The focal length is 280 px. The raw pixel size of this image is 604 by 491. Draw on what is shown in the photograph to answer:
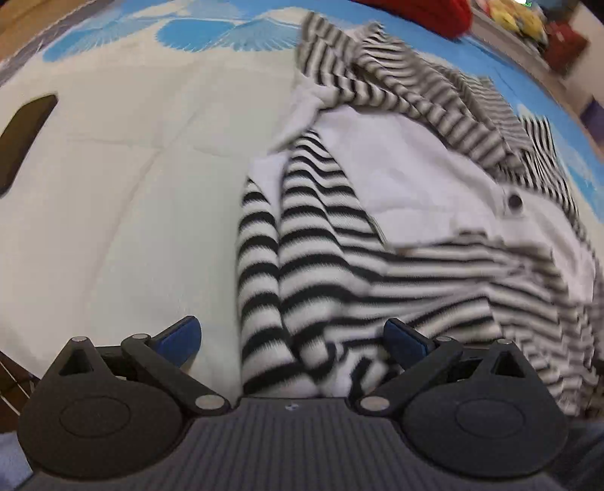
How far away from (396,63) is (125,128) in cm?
33.9

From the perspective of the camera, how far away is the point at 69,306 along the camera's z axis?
141 millimetres

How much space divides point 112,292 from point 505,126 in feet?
1.572

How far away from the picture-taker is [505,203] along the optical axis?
0.719ft

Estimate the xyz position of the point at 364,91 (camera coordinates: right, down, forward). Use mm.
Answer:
(66, -151, 226)

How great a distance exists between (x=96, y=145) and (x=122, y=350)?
0.219 meters

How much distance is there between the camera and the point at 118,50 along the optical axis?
0.925ft

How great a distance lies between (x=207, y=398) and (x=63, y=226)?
19.7cm

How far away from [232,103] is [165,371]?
25.4 centimetres

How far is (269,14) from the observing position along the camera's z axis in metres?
0.395

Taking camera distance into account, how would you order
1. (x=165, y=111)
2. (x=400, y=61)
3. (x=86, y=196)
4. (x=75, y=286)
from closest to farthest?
(x=75, y=286), (x=86, y=196), (x=165, y=111), (x=400, y=61)

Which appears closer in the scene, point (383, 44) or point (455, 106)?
point (455, 106)

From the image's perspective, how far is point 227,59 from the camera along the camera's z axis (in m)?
0.286

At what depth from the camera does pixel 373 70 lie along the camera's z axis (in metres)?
0.258

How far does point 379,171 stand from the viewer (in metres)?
0.206

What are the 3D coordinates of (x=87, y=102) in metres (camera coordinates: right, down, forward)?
(-0.242, -0.176, 0.225)

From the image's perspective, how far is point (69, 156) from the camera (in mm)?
191

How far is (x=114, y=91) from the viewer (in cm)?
23.6

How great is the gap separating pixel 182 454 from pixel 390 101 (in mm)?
288

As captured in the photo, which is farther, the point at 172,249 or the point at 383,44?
the point at 383,44

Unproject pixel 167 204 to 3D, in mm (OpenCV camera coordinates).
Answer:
(-91, -35, 186)

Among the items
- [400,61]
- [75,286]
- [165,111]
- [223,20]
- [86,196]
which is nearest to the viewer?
[75,286]

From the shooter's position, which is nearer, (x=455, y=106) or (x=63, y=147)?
(x=63, y=147)
